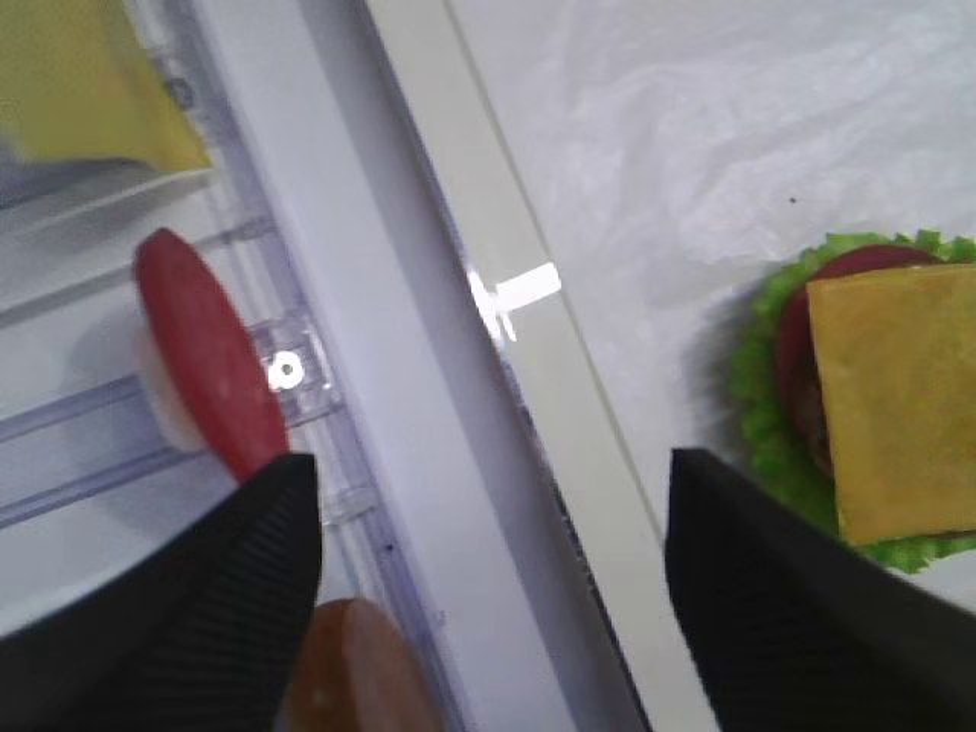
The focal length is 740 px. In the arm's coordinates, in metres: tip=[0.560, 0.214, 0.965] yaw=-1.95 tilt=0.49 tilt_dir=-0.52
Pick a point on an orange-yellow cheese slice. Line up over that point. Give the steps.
Orange-yellow cheese slice: pixel (892, 328)
Where the gripper would land: (458, 453)
Error right in the image ≈ 0.133 m
Error up in the image ≈ 0.040 m
Image right, in the arm's axes = (cos(yaw), sin(yaw)) = (cos(-1.95), sin(-1.95)) = (-0.370, -0.929)
Image up, in the arm's axes = (-sin(yaw), cos(yaw)) = (0.929, -0.370)
Move = error right · image right + error up · image up = 0.133 · (-0.370, -0.929) + 0.040 · (0.929, -0.370) = (-0.012, -0.138) m
Goal = tip + move = (0.560, 0.214) + (-0.012, -0.138) = (0.548, 0.076) m
Length of the move = √((-0.012)² + (-0.138)²) = 0.139 m
Already lined up (within 0.02 m)? 0.139 ≥ 0.02, so no
